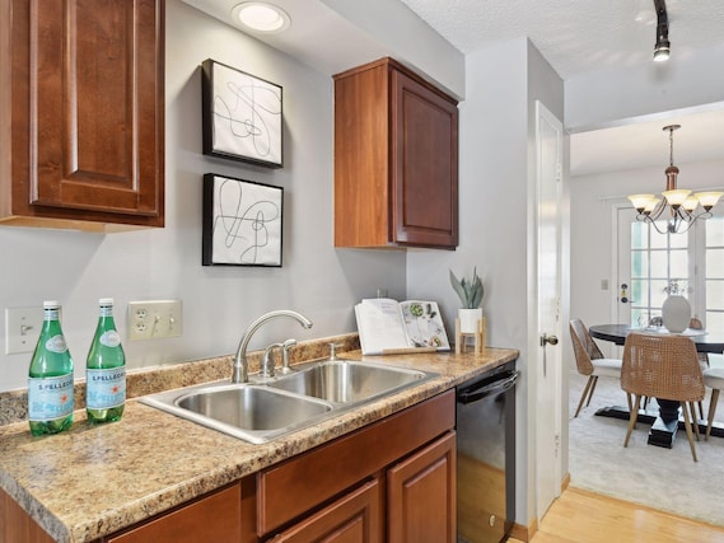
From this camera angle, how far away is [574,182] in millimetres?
5509

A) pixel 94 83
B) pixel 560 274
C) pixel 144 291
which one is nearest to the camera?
pixel 94 83

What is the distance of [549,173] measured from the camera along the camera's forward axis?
239 centimetres

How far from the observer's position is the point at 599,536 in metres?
2.15

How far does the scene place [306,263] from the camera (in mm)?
1973

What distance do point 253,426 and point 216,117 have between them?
3.34ft

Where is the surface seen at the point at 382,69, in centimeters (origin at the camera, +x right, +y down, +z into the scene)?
(9, -84, 192)

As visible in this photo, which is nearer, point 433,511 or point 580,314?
point 433,511

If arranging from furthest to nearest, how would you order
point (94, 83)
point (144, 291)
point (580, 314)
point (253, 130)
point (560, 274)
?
point (580, 314) → point (560, 274) → point (253, 130) → point (144, 291) → point (94, 83)

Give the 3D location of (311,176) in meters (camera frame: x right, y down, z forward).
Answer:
(-0.22, -0.41, 2.00)

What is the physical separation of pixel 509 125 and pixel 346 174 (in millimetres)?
824

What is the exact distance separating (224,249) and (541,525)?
6.54 feet

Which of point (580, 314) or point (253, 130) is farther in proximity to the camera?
point (580, 314)

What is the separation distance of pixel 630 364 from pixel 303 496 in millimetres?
2854

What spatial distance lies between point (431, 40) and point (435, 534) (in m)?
2.00

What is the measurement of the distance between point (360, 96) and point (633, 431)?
10.6ft

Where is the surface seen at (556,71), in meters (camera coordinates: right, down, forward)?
(1.06, -1.09, 2.49)

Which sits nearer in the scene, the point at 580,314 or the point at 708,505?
the point at 708,505

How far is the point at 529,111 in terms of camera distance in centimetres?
217

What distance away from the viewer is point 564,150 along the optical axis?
8.65ft

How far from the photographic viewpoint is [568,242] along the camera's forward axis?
2673 mm

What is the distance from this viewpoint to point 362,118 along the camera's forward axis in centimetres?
200

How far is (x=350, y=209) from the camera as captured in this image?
2044 mm
